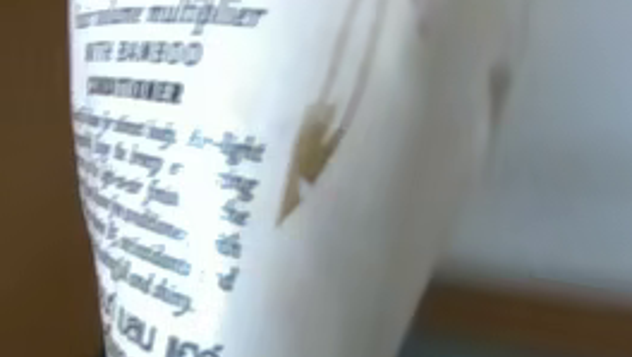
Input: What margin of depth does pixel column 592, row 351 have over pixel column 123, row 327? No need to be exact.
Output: 58 centimetres
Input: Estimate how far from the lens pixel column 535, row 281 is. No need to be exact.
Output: 72 centimetres
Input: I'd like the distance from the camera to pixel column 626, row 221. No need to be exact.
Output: 63 centimetres
